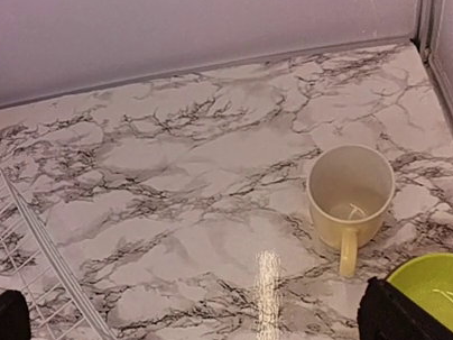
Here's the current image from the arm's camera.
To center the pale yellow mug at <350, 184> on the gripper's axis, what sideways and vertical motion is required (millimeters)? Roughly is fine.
right by 164 mm, then down by 129 mm
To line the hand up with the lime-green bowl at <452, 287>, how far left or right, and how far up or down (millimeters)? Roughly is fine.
right by 225 mm, then down by 152 mm
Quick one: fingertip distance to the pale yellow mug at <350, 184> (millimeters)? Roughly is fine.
313 mm
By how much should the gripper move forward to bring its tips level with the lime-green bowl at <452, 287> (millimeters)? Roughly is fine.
103 mm
